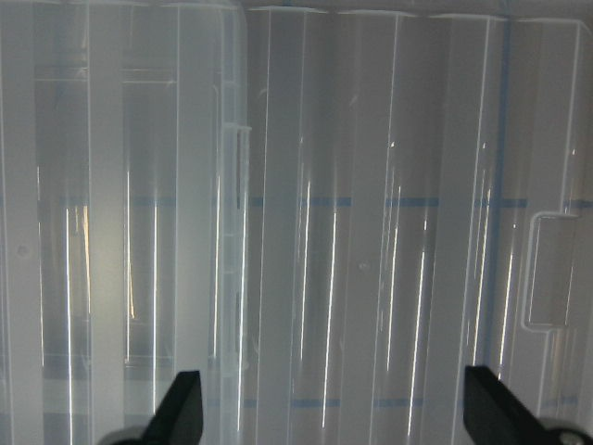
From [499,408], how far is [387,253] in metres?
0.233

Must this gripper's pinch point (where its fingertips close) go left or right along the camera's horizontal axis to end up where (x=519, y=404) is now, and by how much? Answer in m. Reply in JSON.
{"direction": "right", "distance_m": 0.049}

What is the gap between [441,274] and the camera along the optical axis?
35.2 cm

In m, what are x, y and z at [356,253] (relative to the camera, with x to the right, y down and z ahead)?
(0.047, 0.025, 0.349)

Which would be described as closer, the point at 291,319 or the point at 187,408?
the point at 187,408

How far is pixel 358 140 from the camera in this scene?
34.0cm

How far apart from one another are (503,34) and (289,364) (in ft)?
1.025

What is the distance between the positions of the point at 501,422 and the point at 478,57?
0.296 metres

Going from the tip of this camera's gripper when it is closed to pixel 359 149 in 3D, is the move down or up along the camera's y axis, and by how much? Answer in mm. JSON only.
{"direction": "up", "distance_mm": 115}

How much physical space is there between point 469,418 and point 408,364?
0.750 feet

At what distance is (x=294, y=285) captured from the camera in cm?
35.1

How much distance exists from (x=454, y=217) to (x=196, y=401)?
26.8 centimetres

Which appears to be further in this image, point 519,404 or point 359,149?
point 359,149

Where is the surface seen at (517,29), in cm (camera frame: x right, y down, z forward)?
(16.8, -14.8, 32.9)

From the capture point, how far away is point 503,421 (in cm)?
11.7

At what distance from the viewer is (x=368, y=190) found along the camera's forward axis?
1.129 feet

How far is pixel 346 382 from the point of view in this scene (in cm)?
36.3

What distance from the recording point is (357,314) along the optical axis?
35.6 centimetres

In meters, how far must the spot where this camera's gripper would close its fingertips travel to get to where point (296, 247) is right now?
0.191

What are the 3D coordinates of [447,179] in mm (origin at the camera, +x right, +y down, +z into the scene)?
(119, -34, 344)

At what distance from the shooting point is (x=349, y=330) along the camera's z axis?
1.172 feet

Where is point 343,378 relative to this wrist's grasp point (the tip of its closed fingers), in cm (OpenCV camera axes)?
(2.6, 7.4, 20.2)

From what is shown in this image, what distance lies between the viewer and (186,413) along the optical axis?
0.414ft
